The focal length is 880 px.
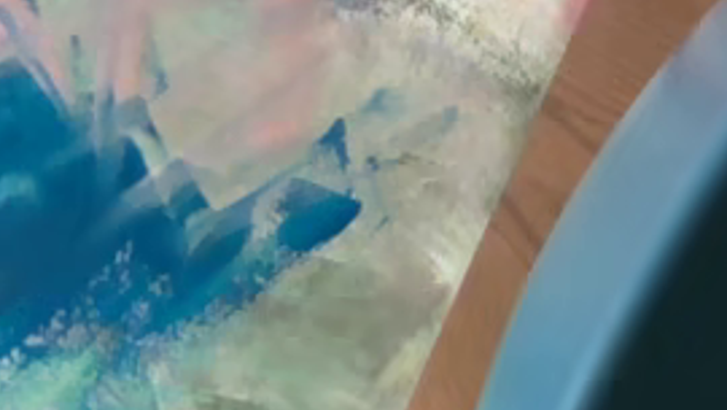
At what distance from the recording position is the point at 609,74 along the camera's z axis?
0.50 meters

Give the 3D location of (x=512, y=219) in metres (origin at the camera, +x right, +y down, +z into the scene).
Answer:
(0.098, 0.010, 0.561)

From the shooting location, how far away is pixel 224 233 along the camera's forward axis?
56.3cm

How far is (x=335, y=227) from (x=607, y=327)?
1.707ft

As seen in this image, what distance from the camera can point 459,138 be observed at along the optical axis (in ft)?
1.89

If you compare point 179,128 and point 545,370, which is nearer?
point 545,370

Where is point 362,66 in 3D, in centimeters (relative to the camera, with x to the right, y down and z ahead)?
(0.1, -8.3, 53.7)

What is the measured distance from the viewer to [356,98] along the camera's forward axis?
545mm

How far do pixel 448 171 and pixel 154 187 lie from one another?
0.19 meters

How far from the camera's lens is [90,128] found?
0.51 m

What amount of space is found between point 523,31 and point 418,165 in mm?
108

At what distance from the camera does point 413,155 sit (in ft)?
1.87

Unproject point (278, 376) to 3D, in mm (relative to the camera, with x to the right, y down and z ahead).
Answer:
(-59, 122, 623)

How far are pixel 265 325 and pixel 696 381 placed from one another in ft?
1.64

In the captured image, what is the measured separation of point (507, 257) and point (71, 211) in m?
0.27

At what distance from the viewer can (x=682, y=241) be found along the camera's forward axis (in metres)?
0.06

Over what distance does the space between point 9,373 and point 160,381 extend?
9.2cm

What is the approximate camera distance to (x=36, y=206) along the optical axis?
0.52 meters

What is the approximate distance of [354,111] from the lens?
548 mm

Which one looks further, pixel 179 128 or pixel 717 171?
pixel 179 128
